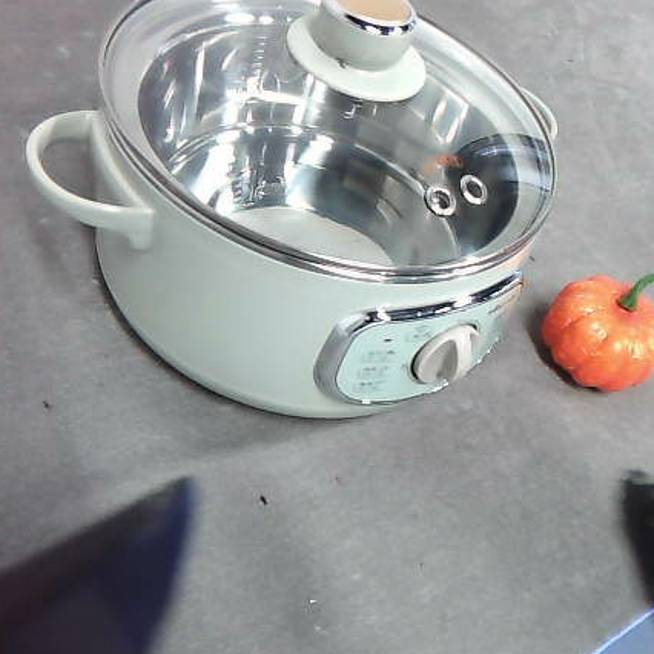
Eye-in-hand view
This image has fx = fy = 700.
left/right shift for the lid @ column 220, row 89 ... left: 11 cm
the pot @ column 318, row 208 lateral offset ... left: 7 cm
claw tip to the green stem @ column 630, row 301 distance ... 38 cm
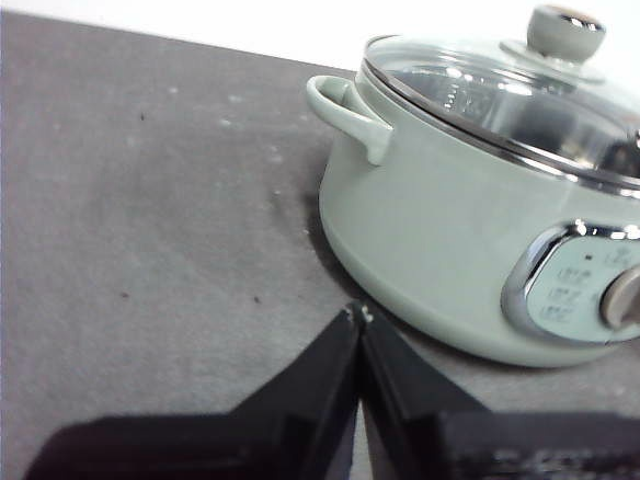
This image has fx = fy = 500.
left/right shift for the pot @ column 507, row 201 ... right: 7 cm
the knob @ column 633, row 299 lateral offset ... right: 14 cm
